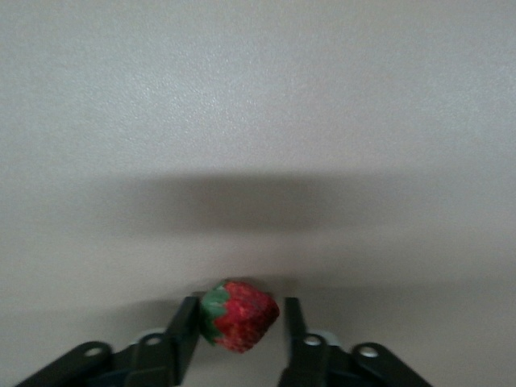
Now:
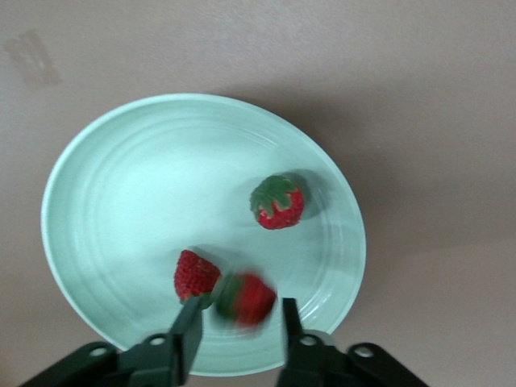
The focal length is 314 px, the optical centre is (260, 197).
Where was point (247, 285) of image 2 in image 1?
moved
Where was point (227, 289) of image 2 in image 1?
moved
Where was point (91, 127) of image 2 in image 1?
out of view
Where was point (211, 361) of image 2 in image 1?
out of view
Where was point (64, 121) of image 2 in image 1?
out of view
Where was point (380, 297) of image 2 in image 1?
out of view
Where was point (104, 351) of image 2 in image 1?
on the gripper
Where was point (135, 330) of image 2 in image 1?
out of view
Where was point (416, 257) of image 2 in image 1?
out of view
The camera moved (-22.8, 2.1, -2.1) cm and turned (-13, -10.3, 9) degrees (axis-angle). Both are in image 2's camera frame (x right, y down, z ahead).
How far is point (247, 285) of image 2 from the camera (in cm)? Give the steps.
Match in image 1: it moved, so can't triangulate
Estimated depth: about 16.9 cm
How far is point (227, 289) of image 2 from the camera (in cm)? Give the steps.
Match in image 1: it moved, so can't triangulate
Estimated depth: about 17.0 cm
